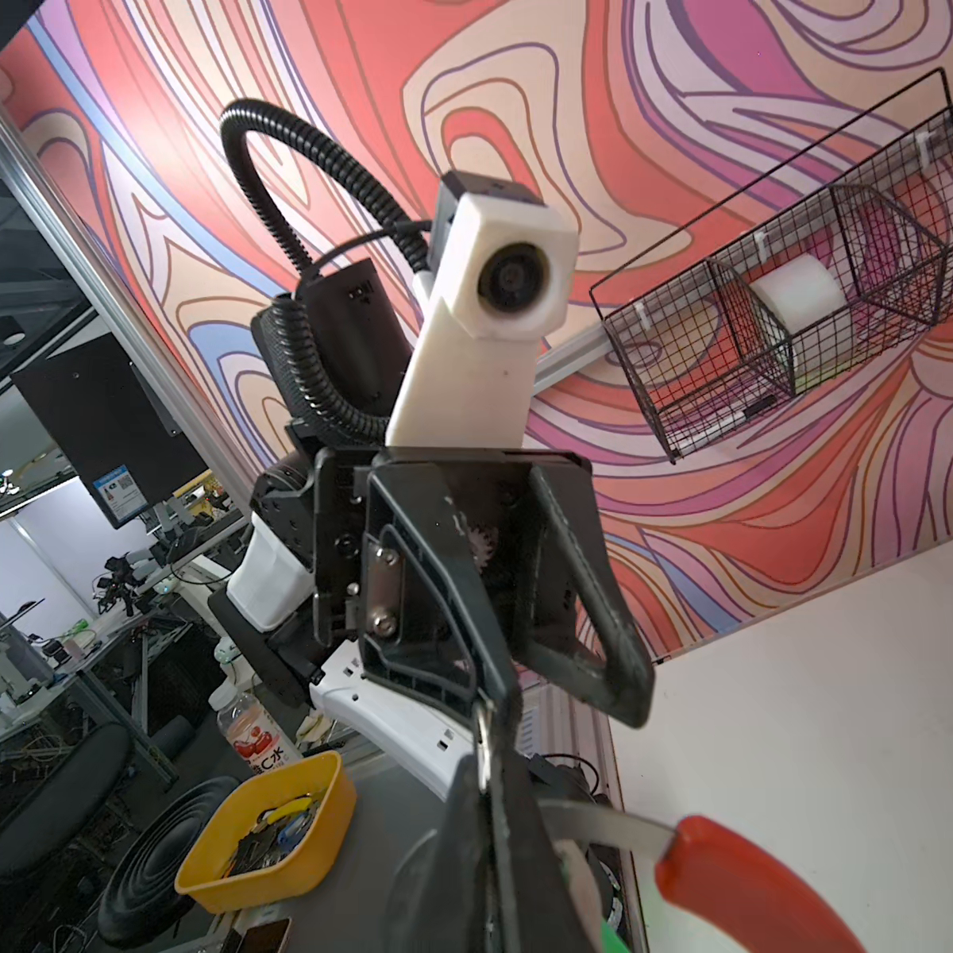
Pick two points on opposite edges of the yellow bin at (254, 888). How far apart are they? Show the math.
Actual size: about 25.6 cm
Edge pixels: (179, 871), (353, 808)
Size in the image = sqrt((353 - 179)^2 + (871 - 808)^2) = 185 px
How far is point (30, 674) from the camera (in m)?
2.59
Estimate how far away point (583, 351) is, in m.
0.60
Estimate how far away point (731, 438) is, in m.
0.65
